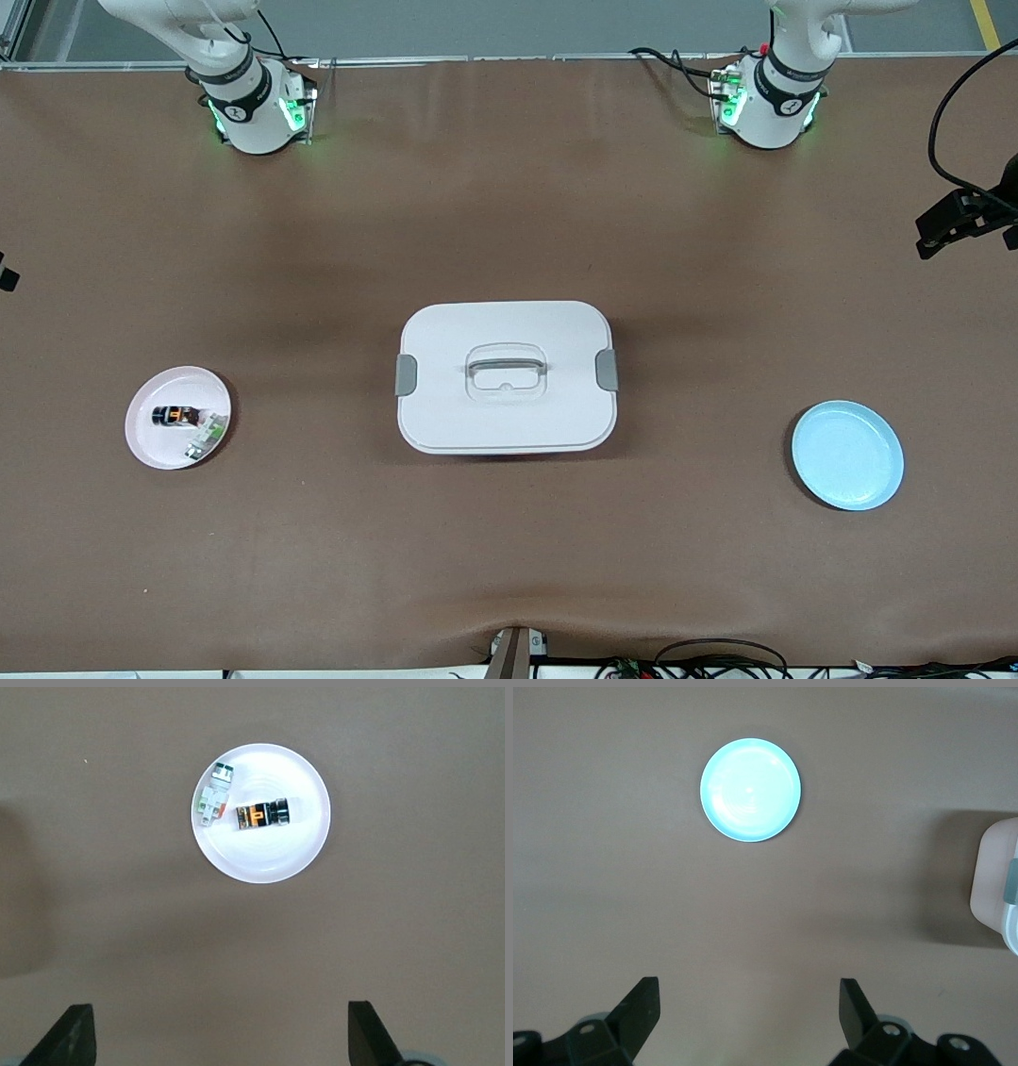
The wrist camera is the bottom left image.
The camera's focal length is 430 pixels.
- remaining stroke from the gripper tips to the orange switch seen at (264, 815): 40.0cm
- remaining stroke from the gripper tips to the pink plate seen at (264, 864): 43.3cm
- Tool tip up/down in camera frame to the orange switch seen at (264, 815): up
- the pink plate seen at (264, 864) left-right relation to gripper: right
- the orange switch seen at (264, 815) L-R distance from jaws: 3.3cm to the right
